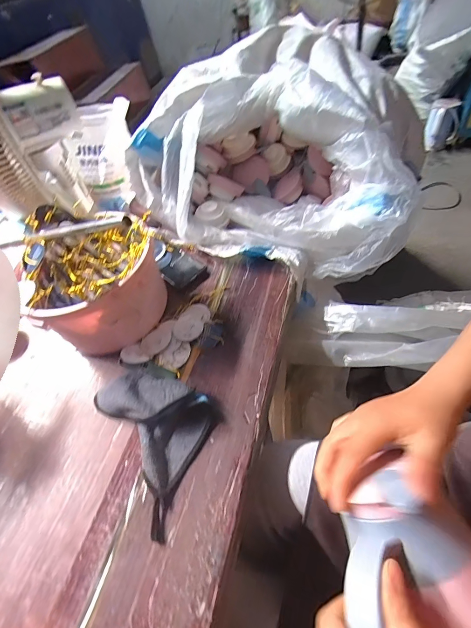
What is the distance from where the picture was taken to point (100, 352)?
0.521 metres

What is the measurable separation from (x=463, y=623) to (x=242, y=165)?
0.781 m

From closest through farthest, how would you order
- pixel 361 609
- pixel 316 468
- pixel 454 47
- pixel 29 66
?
pixel 361 609, pixel 316 468, pixel 454 47, pixel 29 66

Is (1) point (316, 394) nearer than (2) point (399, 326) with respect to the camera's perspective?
No

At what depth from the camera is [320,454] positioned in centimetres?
30.4

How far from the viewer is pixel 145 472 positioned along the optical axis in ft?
1.271

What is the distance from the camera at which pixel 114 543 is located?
0.368 m

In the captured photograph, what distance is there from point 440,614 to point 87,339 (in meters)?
0.484

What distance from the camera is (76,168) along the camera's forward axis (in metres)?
1.643

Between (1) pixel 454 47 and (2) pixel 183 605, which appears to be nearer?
(2) pixel 183 605

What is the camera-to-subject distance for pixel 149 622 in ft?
1.061

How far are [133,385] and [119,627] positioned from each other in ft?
0.829

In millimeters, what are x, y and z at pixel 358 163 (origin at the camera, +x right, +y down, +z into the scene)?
(206, -251, 539)

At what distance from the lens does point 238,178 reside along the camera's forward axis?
779mm

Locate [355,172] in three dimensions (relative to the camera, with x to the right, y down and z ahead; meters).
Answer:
(0.206, -0.241, 0.552)

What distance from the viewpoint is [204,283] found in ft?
1.967

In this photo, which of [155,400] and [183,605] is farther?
[155,400]

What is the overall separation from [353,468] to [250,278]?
0.384m

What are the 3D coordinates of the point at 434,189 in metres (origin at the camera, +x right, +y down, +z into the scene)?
(1.042, -0.653, 1.690)

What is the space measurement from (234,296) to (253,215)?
18.6 centimetres

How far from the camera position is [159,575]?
346 millimetres

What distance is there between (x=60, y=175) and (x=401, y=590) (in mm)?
974

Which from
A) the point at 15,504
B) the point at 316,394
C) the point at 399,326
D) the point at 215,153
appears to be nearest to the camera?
the point at 15,504
